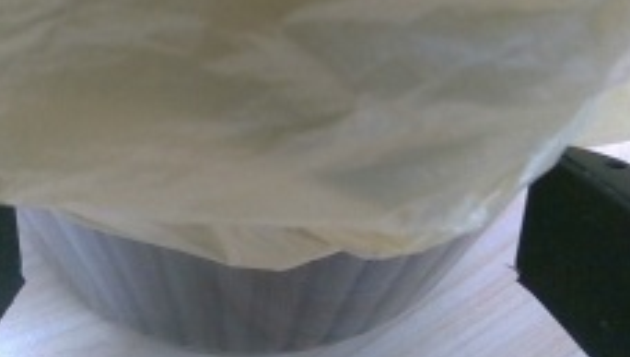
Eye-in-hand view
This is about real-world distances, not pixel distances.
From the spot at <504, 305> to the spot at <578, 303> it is 4.5 inches.
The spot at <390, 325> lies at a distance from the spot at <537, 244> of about 4.0 inches.
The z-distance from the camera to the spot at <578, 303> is 3.7 inches.
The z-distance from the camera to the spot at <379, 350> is 7.4 inches.
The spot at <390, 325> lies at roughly 7.6 inches from the camera.
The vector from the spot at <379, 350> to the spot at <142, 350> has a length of 2.8 inches.
